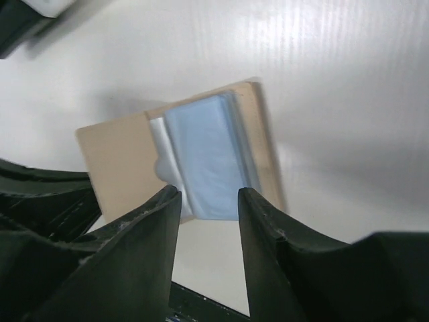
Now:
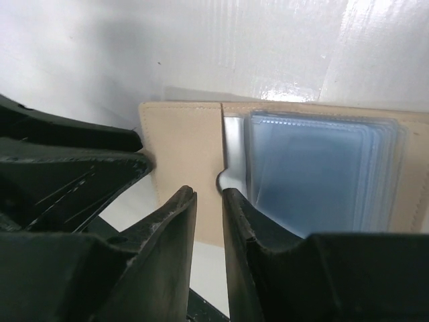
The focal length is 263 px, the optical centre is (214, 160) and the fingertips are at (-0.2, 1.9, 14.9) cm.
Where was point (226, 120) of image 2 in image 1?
[151, 122]
